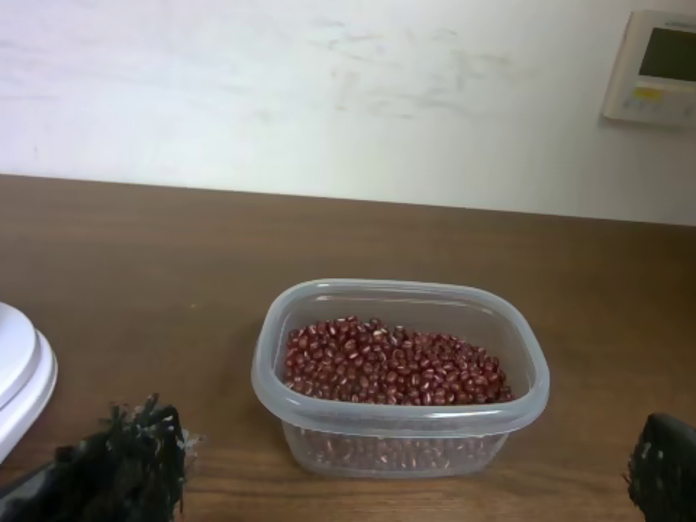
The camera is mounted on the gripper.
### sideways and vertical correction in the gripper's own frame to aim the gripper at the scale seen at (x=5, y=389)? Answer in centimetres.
Shift 22.3 cm to the left and 9.7 cm down.

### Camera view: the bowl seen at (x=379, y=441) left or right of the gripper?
Left, judging by the image.

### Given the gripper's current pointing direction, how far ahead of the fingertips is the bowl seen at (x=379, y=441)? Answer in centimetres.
Roughly 11.0 cm ahead of the tips.

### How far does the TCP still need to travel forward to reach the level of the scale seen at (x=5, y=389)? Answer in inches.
Close to 5.0 in.

